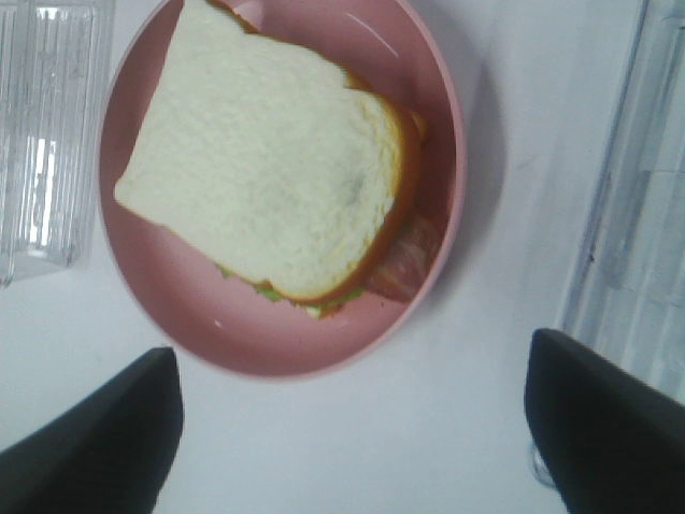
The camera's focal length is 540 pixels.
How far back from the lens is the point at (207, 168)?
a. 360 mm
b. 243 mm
b.
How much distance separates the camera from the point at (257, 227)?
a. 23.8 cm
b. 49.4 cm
a.
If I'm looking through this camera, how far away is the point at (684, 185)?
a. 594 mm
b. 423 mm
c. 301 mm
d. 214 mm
d.
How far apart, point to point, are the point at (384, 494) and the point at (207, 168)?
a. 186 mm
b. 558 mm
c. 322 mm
a.
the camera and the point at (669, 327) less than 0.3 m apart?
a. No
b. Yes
b.
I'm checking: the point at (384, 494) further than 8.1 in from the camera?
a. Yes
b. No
a.
